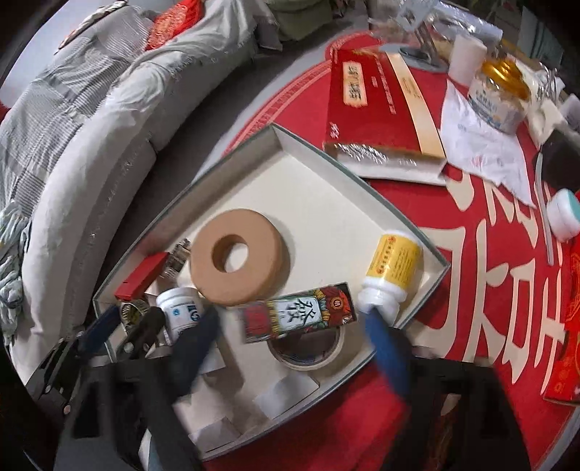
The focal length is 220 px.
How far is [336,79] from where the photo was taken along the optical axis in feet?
0.766

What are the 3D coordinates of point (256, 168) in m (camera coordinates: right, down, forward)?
(-0.038, -0.084, 0.224)

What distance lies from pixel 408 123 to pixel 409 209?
0.326 feet

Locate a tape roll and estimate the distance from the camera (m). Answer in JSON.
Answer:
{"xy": [308, 353], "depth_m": 0.155}

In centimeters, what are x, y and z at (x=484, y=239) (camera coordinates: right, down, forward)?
(18.6, -0.8, 15.8)

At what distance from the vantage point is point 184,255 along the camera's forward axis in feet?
0.617

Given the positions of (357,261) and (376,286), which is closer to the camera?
(376,286)

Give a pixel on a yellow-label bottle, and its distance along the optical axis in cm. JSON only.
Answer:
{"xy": [393, 268], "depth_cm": 13.3}

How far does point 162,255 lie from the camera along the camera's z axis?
19.6 cm

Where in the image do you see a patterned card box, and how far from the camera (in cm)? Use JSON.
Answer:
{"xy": [299, 313], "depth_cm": 11.7}

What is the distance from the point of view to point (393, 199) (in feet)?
0.618

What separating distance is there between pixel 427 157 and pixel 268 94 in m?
1.076

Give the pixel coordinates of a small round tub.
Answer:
(564, 214)

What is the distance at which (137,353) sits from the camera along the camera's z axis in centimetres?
9.4

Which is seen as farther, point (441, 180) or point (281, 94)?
point (281, 94)

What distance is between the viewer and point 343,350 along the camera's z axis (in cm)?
15.2

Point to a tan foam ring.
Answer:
(239, 266)

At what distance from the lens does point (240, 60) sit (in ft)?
2.816

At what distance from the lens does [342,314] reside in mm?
117

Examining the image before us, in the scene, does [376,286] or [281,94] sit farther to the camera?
[281,94]

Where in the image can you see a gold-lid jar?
(498,91)

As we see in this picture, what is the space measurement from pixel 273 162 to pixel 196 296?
15.3cm

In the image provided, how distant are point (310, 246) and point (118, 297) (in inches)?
7.10
